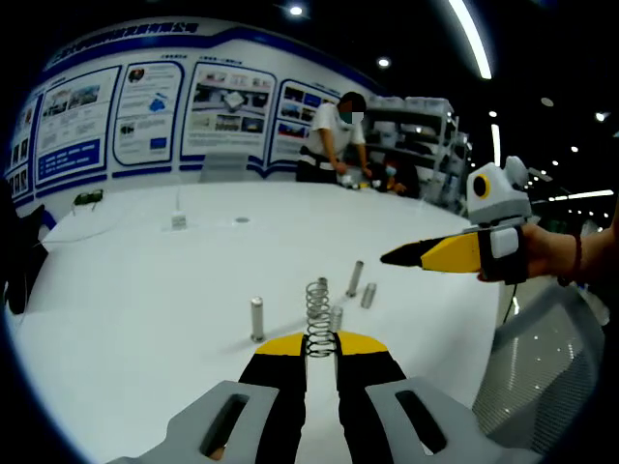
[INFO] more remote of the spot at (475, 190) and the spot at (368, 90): The spot at (368, 90).
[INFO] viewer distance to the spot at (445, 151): 9.0 ft.
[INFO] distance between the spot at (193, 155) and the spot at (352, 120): 5.1 ft.
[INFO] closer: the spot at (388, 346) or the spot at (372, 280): The spot at (388, 346).
